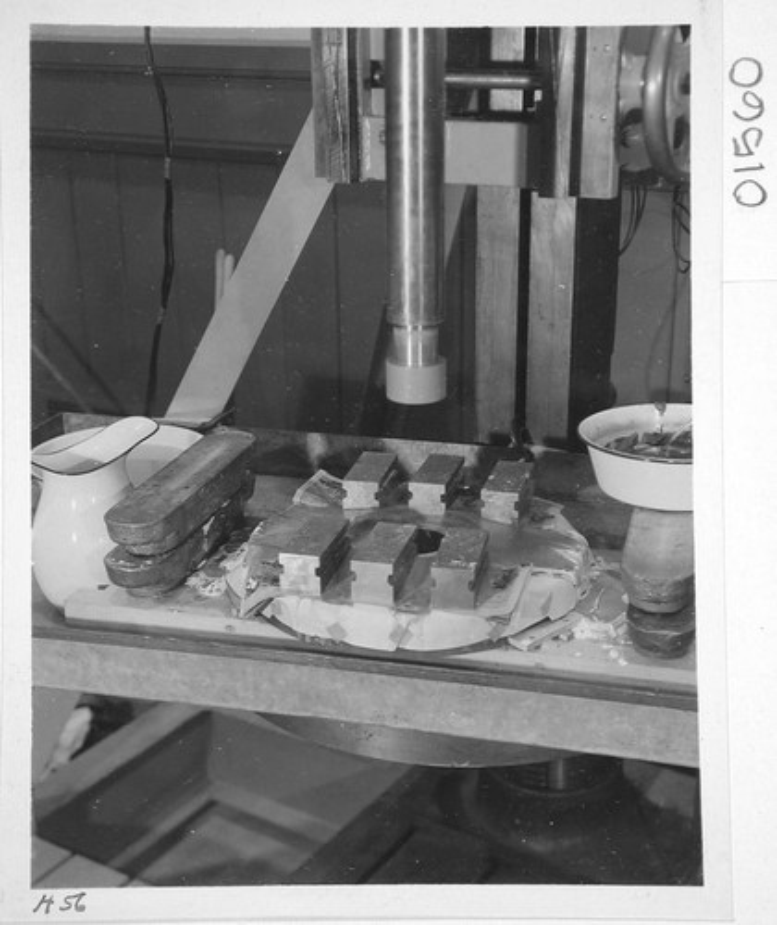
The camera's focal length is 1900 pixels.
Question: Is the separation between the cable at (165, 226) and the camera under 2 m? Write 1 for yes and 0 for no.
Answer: 0

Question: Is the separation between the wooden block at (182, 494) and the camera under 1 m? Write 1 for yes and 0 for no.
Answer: 0

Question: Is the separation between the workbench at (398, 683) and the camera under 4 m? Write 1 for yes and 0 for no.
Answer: 1

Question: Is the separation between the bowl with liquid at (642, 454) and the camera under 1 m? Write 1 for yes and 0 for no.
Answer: 0

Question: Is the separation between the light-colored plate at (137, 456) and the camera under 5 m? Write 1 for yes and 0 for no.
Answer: 1

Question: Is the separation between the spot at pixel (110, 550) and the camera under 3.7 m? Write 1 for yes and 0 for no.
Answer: 1

